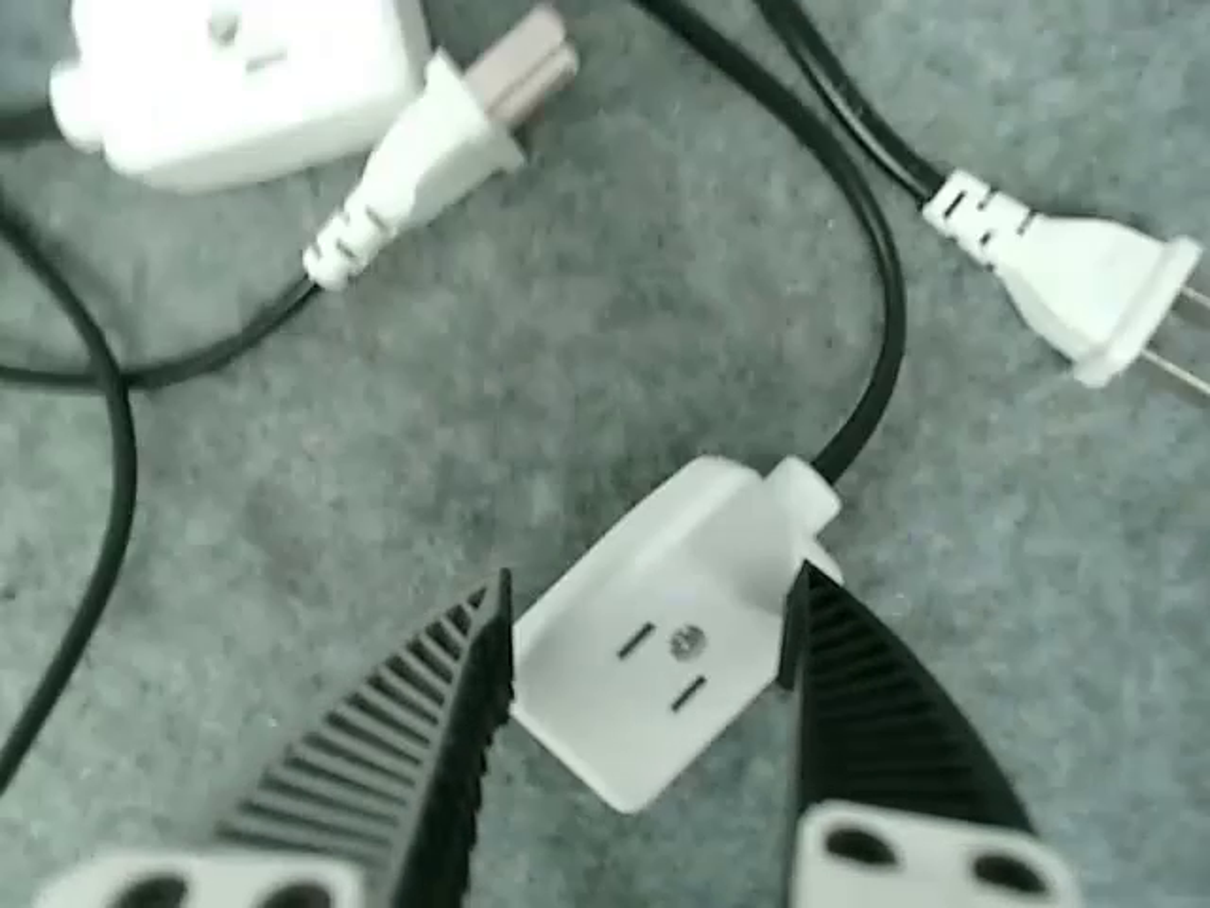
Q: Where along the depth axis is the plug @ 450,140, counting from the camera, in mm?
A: Approx. 126 mm.
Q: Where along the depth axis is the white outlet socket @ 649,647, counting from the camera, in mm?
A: Approx. 120 mm.
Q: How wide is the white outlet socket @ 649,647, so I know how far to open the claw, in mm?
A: Approx. 33 mm.
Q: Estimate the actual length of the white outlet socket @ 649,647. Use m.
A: Approx. 0.055 m.
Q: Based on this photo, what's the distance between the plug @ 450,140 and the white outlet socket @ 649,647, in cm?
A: Approx. 7.9 cm.
